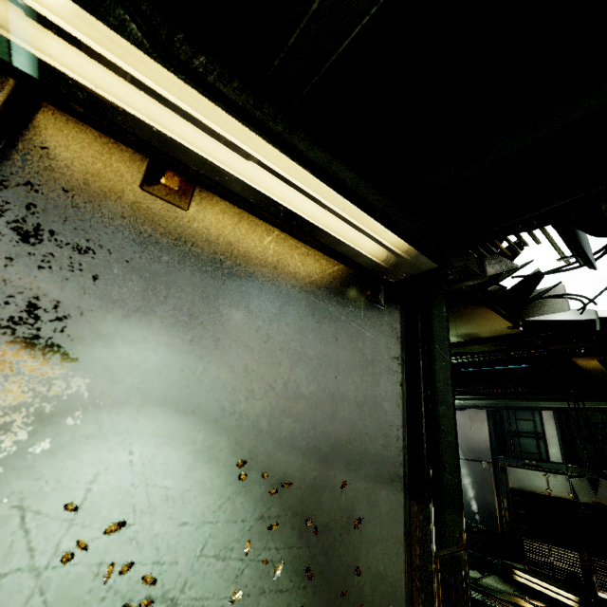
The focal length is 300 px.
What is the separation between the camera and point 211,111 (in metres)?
0.79

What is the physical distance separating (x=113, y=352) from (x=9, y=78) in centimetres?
70

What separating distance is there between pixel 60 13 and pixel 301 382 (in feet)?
3.62

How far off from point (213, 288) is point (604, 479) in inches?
467

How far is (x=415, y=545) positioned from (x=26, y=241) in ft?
5.53

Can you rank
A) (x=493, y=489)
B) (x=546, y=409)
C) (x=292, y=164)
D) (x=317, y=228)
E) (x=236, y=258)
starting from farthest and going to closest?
(x=493, y=489) > (x=546, y=409) > (x=317, y=228) > (x=236, y=258) > (x=292, y=164)

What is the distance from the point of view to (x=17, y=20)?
0.65 metres

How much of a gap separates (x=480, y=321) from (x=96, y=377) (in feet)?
11.6

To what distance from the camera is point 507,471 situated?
9.72 metres

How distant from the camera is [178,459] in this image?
2.57 ft

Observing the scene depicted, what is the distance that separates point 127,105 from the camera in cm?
79

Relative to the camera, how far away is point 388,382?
4.58ft

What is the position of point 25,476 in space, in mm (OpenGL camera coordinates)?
(-555, -345, -605)

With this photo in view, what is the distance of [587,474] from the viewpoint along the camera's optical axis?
8.34m

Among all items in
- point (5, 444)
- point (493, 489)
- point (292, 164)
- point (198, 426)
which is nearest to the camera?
point (5, 444)

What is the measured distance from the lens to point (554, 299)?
3.09 metres

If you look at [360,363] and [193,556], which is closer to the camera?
[193,556]

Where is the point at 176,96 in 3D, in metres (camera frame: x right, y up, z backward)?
(-0.31, 0.51, -0.75)

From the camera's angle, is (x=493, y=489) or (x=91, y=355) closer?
(x=91, y=355)

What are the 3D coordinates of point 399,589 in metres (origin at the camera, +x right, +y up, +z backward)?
(0.36, -1.08, -1.15)

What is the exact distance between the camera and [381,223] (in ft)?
3.55

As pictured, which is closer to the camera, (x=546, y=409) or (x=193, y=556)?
(x=193, y=556)

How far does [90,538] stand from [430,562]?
1327 mm
